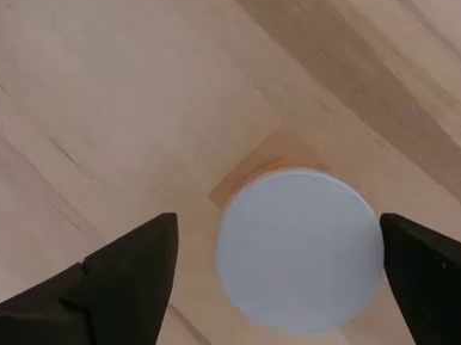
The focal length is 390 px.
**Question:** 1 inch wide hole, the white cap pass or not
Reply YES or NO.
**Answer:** NO.

